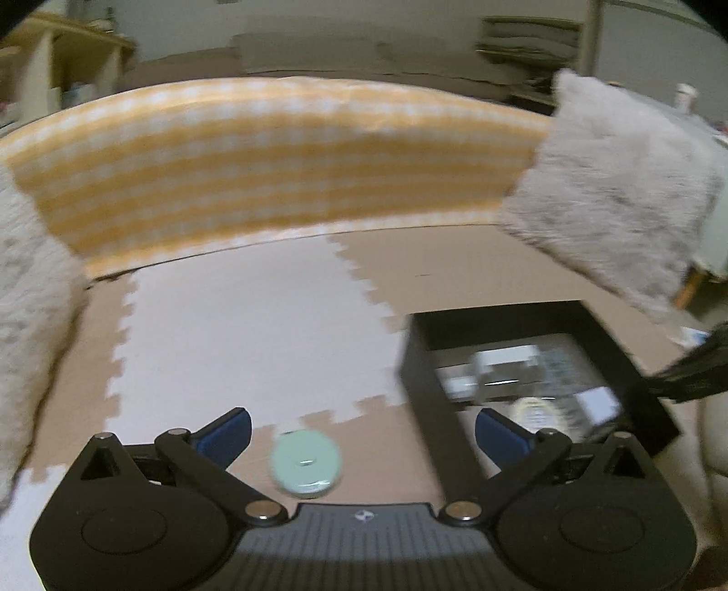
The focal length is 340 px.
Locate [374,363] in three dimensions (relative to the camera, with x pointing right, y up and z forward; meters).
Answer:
(0.010, -0.030, 0.306)

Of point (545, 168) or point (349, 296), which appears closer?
point (349, 296)

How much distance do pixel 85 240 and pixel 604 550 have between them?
1.739 ft

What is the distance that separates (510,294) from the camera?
0.414 meters

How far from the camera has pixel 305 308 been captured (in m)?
0.357

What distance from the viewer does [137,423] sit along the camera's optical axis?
229mm

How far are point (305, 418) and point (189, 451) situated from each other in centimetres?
18.0

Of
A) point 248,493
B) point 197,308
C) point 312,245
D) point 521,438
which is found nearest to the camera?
point 248,493

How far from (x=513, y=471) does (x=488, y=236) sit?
539 millimetres

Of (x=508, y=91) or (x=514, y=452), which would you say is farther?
(x=508, y=91)

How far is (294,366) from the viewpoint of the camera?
29.6 cm

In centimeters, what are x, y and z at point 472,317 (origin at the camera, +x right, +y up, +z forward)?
(9.1, 1.1, 27.2)

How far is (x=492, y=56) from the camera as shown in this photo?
4.915ft

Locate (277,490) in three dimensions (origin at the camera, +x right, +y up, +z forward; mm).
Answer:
(-59, -110, 210)

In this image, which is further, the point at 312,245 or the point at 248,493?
the point at 312,245

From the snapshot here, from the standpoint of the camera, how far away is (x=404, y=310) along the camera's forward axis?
369 mm

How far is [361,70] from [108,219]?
1364 mm

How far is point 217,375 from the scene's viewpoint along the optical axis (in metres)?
0.279

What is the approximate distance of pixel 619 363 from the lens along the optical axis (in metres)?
0.251

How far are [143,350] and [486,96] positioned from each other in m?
1.945

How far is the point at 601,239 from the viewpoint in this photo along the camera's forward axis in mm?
429

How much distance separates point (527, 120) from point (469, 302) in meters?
0.368

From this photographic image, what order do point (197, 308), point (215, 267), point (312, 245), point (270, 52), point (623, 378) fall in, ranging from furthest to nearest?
point (270, 52), point (312, 245), point (215, 267), point (197, 308), point (623, 378)
